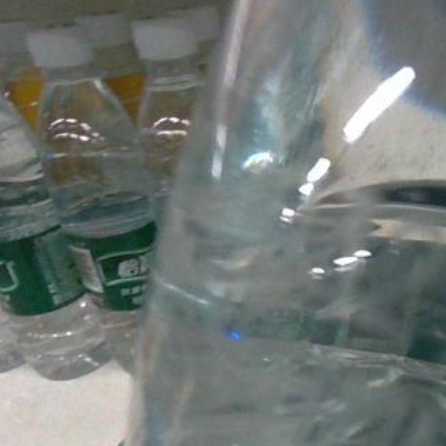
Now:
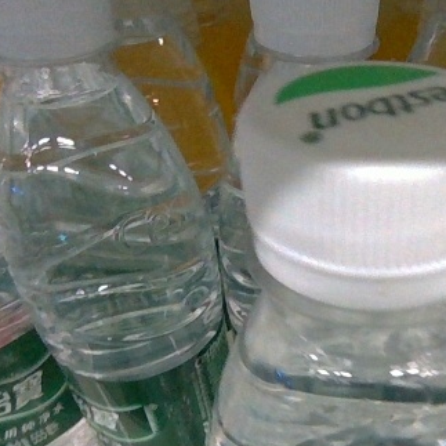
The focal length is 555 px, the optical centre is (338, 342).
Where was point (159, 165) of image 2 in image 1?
[3, 126]
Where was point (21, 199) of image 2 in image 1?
out of view
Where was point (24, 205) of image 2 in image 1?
out of view
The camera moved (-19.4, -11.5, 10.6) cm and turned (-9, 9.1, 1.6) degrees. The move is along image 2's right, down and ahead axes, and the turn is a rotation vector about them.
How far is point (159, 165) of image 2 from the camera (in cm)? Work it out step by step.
Same point in image 1: (3, 126)
Lens distortion: small
Without the rotation = (3, 126) rotated by (9, -9.1, -1.6) degrees = (-177, -6)
Disparity in x = -177 - 159 = -336 px
Pixels from centre = -177 - 338 = -515 px
Depth = (focal length · move right - pixels from centre · move ahead) / disparity = (555 · (-19.4) - (-515) · 10.6) / (-336) = (-10767 - (-5459)) / (-336) = -5308 / (-336) = 15.8 cm
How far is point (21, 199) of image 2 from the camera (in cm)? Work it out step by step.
Same point in image 1: out of view, so can't triangulate
Estimated depth ≈ 15.1 cm
